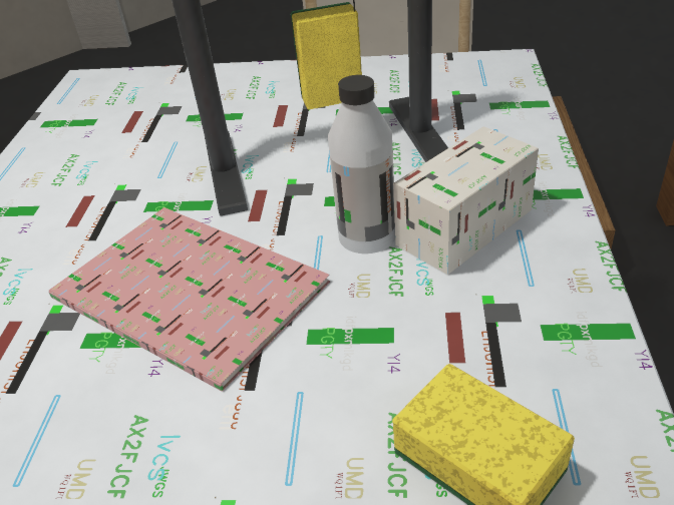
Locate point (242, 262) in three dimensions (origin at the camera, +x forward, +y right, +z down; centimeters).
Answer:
(64.2, -8.9, 0.9)

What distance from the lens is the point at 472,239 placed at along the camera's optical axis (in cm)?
62.1

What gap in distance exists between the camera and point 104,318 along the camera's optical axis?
60.0cm

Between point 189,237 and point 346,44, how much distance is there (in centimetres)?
25.9

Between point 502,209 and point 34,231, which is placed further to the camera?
point 34,231

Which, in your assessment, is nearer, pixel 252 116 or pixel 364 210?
pixel 364 210

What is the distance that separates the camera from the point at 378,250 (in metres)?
0.65

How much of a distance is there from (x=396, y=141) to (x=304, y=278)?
0.855 feet

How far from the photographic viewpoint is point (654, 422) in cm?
47.9

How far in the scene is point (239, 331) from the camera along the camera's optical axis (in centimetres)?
57.3

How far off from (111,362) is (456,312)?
0.957 feet

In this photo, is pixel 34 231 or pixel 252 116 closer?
pixel 34 231

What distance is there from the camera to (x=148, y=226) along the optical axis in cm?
69.8

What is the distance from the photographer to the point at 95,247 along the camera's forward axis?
69.3 cm

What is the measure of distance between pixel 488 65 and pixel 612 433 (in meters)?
0.60

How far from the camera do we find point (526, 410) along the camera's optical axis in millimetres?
451

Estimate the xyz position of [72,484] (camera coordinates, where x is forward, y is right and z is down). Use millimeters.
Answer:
(485, -185, 163)
